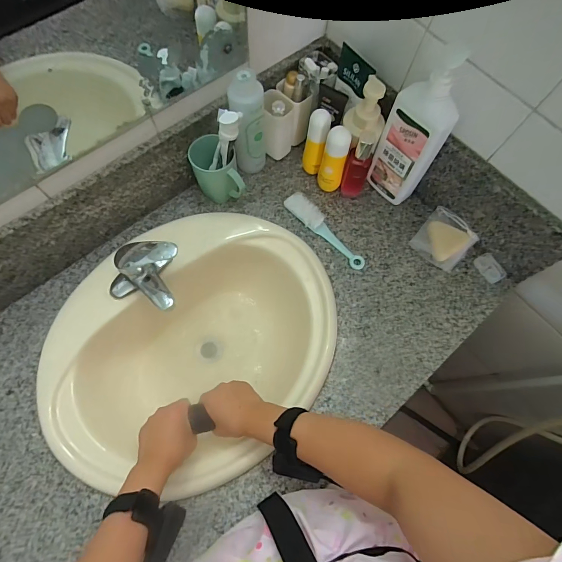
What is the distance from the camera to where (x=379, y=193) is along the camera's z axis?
720 mm

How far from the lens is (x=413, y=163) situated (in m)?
0.603

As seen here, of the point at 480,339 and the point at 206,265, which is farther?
the point at 480,339

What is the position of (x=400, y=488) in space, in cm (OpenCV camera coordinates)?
(11.4, 19.8, 32.7)

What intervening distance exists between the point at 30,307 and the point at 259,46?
26.28 inches

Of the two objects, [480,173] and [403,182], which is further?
[403,182]

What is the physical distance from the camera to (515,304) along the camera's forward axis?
2.486ft

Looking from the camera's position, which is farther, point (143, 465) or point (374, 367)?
point (374, 367)

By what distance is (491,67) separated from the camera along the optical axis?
496 mm

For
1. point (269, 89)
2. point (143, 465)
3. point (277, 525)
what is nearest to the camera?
point (277, 525)

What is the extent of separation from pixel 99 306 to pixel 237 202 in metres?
0.328

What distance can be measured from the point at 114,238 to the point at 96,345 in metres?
0.209

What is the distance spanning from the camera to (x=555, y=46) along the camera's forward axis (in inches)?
16.64

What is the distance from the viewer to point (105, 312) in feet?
2.011

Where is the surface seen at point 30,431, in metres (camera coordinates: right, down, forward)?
(-0.401, 0.241, 0.550)

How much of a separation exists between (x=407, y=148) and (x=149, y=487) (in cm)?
63.7

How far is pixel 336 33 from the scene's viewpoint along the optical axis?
2.163ft

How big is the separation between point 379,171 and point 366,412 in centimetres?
45.4

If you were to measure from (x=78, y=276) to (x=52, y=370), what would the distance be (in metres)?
0.175

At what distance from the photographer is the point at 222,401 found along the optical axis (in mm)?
531

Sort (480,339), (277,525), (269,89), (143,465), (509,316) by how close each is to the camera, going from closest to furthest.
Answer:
1. (277,525)
2. (143,465)
3. (269,89)
4. (509,316)
5. (480,339)

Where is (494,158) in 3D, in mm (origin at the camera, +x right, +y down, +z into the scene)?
(353, -204, 569)

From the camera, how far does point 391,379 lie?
596mm
